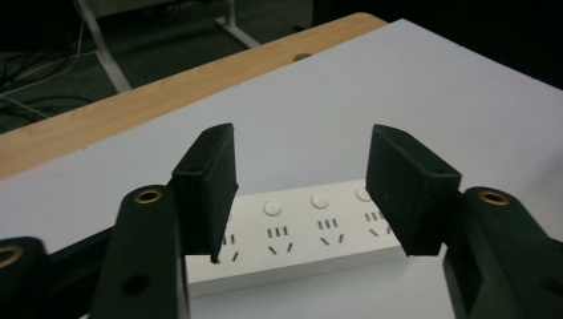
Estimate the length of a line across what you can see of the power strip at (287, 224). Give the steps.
Physical size ≈ 7.2 cm
Opposite edges: (281, 191), (297, 277)
Size in the image = sqrt((297 - 281)^2 + (277 - 191)^2) = 87 px
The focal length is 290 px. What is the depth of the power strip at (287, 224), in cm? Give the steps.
Distance from the camera = focal length * physical size / size in the image = 290 * 7.2 / 87 = 24.0 cm
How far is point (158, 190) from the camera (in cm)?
7.7
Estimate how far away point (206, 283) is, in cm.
21.0
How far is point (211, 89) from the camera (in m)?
0.420
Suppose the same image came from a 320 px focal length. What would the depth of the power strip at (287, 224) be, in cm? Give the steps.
Distance from the camera = focal length * physical size / size in the image = 320 * 7.2 / 87 = 26.5 cm
